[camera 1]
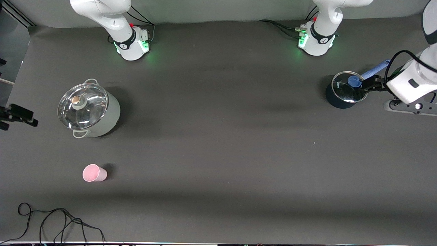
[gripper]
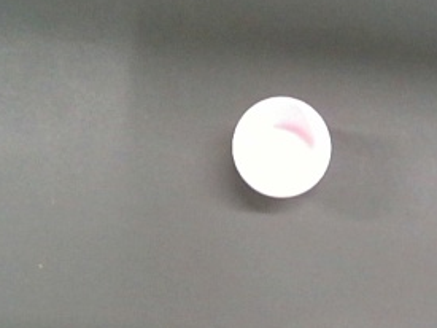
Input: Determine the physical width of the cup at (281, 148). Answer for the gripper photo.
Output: Around 8.4 cm, I'd say.
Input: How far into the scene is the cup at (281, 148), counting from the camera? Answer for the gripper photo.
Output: 54.4 cm.
